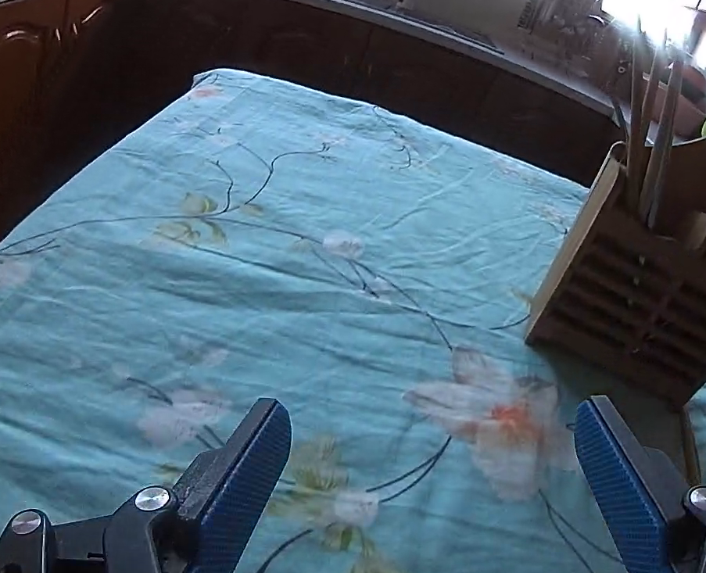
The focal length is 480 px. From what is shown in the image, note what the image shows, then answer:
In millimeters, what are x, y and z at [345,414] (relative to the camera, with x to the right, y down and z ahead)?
(-5, 64, 238)

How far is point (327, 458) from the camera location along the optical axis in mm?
216

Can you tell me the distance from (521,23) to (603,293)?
148.2 centimetres

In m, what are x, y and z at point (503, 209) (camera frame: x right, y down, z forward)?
(0.156, -0.080, 0.483)

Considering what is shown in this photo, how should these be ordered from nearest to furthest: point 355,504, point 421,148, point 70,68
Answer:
point 355,504
point 421,148
point 70,68

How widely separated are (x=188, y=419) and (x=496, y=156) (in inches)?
20.50

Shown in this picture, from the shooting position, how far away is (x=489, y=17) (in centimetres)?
150.2

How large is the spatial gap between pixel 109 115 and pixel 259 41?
0.511 metres

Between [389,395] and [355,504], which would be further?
[389,395]

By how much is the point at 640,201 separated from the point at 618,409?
14.5cm

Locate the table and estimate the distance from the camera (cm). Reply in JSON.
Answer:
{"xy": [155, 249], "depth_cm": 29.1}

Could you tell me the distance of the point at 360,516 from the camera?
0.196m

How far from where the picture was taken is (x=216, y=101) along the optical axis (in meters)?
0.495

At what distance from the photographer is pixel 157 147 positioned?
38.9cm

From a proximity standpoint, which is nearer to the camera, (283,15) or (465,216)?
(465,216)

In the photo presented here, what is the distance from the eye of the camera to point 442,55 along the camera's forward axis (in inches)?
46.30

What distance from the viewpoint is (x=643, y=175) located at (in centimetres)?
24.1

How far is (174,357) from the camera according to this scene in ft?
0.772
